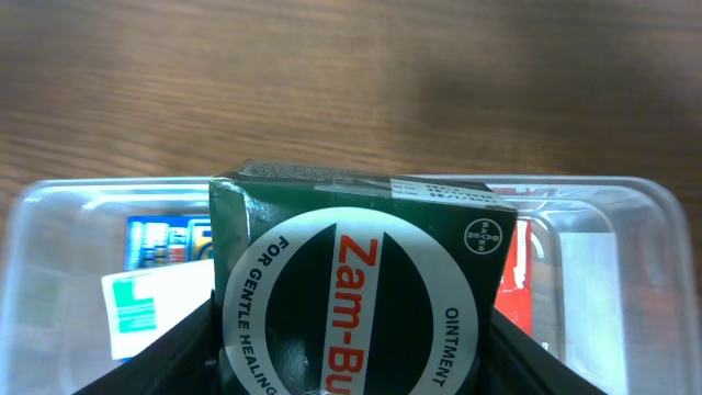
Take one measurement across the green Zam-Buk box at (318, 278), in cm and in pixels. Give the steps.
Physical size: about 6.0 cm
Edges: (215, 277), (499, 281)
Size in pixels = sqrt((499 - 215)^2 + (281 - 277)^2) = 284 px
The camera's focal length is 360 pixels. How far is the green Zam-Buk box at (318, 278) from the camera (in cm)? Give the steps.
Depth = focal length * physical size / size in pixels = 360 * 6.0 / 284 = 7.6 cm
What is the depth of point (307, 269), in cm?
7.4
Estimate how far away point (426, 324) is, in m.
0.075
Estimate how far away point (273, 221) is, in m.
0.072
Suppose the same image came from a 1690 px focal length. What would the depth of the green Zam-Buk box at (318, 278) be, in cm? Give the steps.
Depth = focal length * physical size / size in pixels = 1690 * 6.0 / 284 = 35.7 cm
